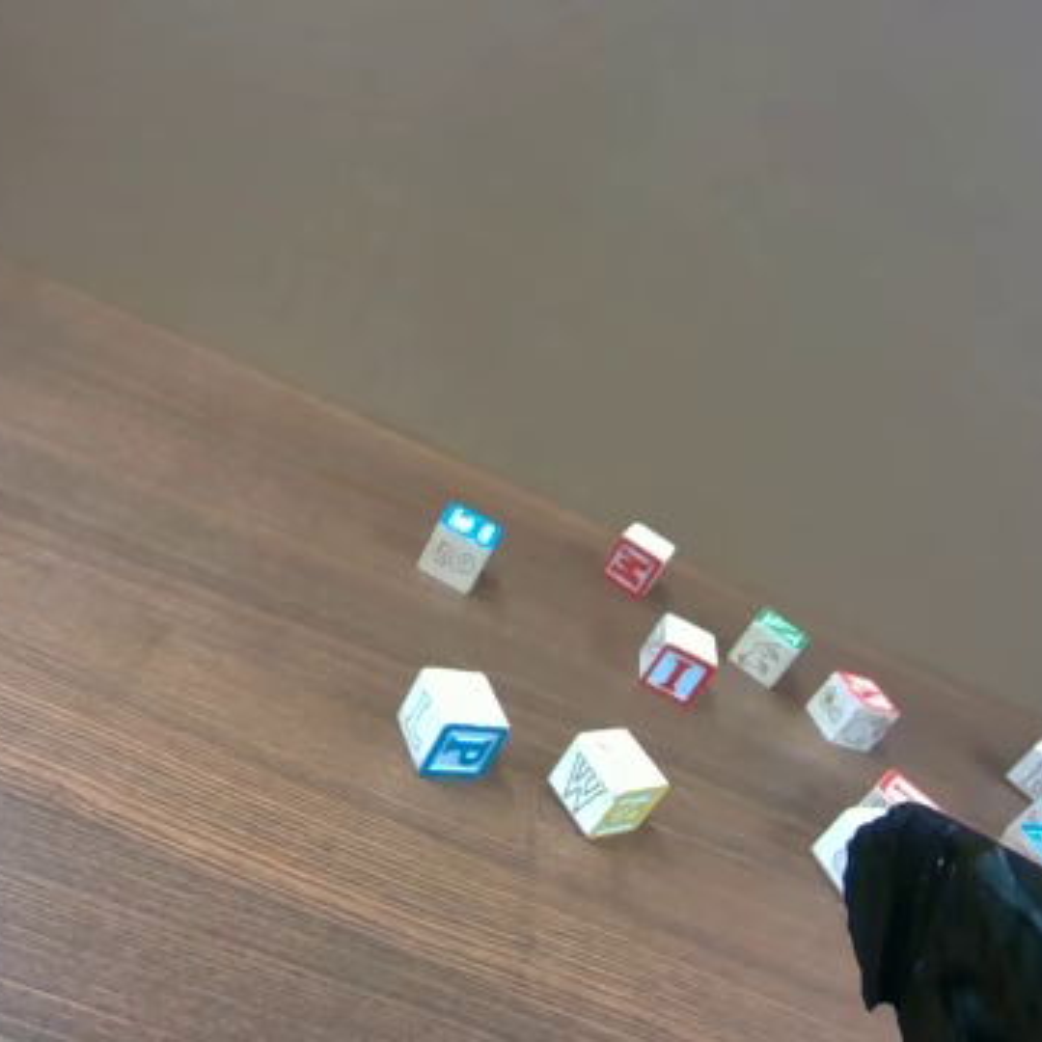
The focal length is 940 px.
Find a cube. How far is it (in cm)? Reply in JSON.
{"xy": [609, 782], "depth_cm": 36.6}
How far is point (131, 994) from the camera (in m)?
0.251
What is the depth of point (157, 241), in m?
0.591
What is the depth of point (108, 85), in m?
0.550
